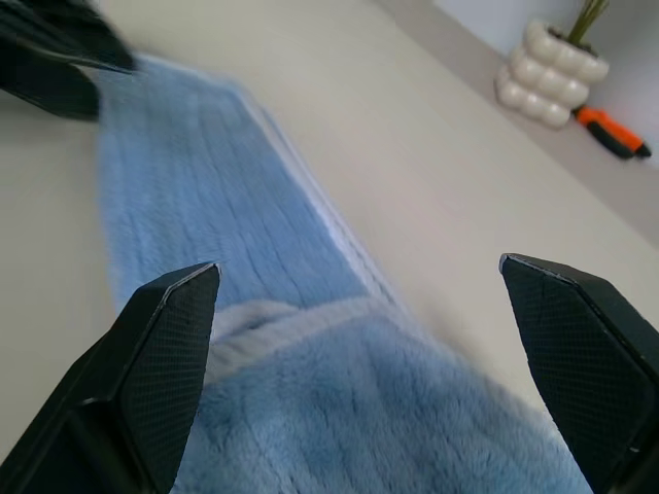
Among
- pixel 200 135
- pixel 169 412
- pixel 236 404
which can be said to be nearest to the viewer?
pixel 169 412

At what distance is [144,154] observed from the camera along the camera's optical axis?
198mm

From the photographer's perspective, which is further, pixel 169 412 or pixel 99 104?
pixel 99 104

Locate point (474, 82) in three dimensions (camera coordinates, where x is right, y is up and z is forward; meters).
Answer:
(0.176, 0.194, 0.478)

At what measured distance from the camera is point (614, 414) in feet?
0.21

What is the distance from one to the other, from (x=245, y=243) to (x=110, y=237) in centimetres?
5.3

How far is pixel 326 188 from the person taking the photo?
9.17 inches

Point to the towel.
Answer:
(207, 256)

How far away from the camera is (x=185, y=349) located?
0.08 meters

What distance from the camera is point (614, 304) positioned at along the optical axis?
0.227 feet

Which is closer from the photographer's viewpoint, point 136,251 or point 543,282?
point 543,282

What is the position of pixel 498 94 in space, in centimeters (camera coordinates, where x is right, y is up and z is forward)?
(19.9, 17.4, 46.1)

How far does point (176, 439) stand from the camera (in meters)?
0.07

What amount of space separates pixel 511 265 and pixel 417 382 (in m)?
0.05

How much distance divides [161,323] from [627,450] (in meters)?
0.08

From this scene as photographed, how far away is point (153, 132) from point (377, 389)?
0.17 metres

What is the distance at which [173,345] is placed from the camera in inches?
2.89

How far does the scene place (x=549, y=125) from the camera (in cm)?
46.5
